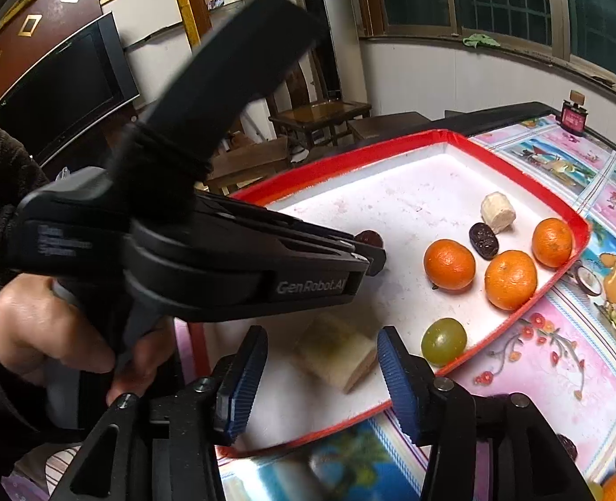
**Tell me: the spot at pixel (302, 184) or the spot at pixel (493, 357), which is nearer the camera?**
the spot at pixel (493, 357)

**What's the distance to the spot at pixel (377, 95) from the camera position in cm?**
172.7 centimeters

**What's the distance to the spot at pixel (153, 359) from the camera position in cm?**
9.7 centimeters

**Which has the larger distance to the camera, the spot at pixel (286, 109) or the spot at pixel (423, 364)?**
the spot at pixel (286, 109)

**Give me the range from the camera to the spot at pixel (226, 369). Use cm.**
8.3 centimeters

